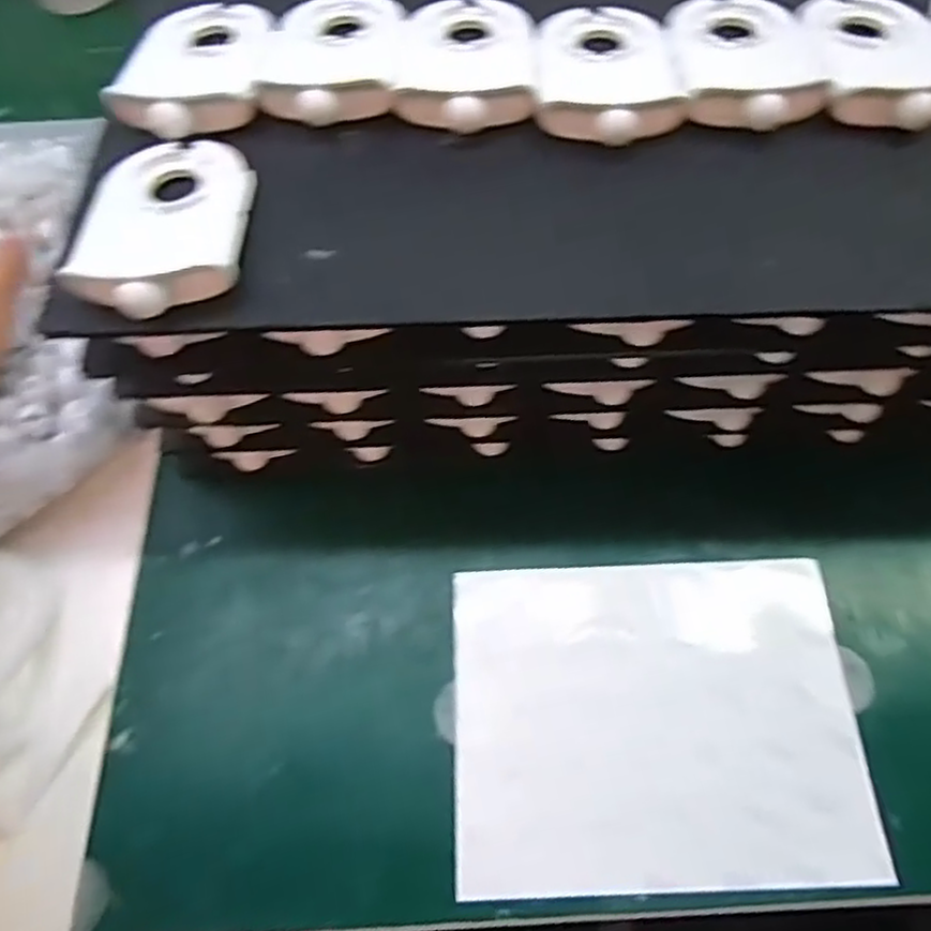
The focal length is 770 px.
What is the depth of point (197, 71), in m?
0.324
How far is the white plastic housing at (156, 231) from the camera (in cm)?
28.8
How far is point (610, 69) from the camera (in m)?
0.314
